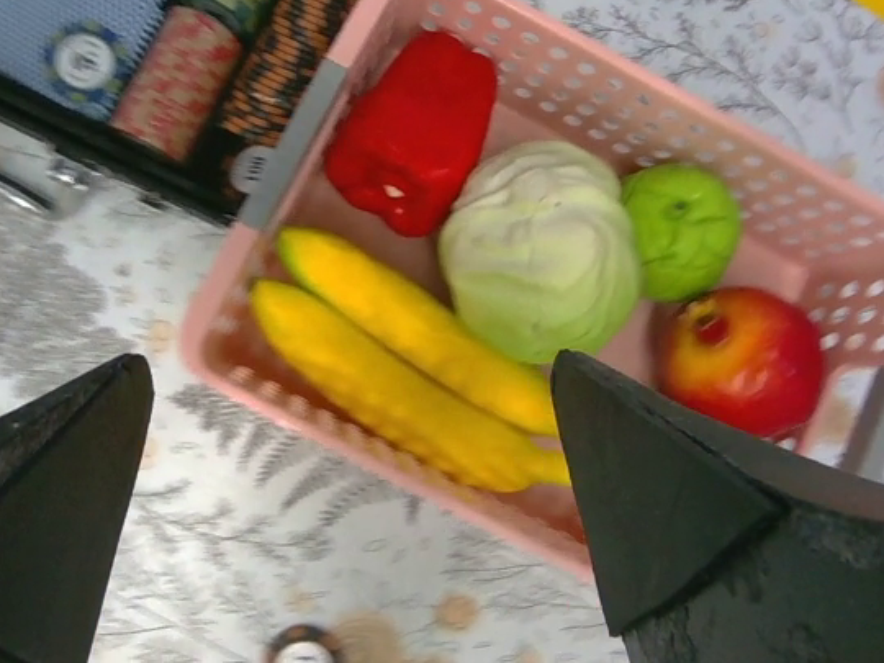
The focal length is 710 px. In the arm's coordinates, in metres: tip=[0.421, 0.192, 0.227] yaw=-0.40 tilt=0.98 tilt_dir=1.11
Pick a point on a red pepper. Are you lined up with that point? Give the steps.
Red pepper: at (401, 156)
Spot straight below the gripper: (316, 358)
Gap right in the picture ≈ 0.037 m
Gap up in the picture ≈ 0.090 m
Picture right, in the arm's axes = (cos(yaw), sin(yaw)) = (cos(-0.40), sin(-0.40)) = (0.921, -0.389)
Picture up, in the arm's axes = (-sin(yaw), cos(yaw)) = (0.389, 0.921)
Move = gap right * picture right + gap up * picture up = 0.037 * (0.921, -0.389) + 0.090 * (0.389, 0.921) = (0.069, 0.068) m
New position = tip + move = (0.421, 0.192) + (0.069, 0.068) = (0.490, 0.260) m
Length of the move = sqrt(0.069^2 + 0.068^2) = 0.097 m
Lined up (within 0.02 m)? 0.097 >= 0.02, so no
